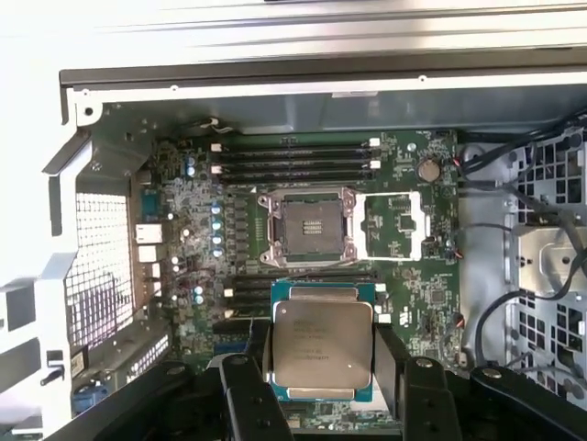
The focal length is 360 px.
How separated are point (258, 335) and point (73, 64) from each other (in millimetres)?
180

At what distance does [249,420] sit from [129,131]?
0.243 meters

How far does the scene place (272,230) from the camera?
0.352 meters

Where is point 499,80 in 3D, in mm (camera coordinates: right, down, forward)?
(114, -80, 200)

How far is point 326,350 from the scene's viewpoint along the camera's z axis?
15.6cm

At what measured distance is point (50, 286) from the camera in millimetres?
205

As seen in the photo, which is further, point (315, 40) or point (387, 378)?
point (315, 40)

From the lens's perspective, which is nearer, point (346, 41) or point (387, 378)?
point (387, 378)

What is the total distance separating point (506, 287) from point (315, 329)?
301 millimetres

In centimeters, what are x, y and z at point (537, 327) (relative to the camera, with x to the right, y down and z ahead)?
(22.8, 9.6, 33.7)

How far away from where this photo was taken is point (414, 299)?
358mm

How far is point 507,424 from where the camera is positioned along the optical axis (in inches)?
3.81

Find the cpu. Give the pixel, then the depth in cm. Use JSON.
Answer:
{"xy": [323, 345], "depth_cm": 15.7}

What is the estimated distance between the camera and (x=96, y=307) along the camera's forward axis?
0.859 ft

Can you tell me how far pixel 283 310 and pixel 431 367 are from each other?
0.068 m

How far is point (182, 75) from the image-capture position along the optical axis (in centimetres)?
20.0

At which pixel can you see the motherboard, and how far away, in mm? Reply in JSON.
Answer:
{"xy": [404, 276], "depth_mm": 356}

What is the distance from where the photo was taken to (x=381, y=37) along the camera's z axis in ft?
0.638
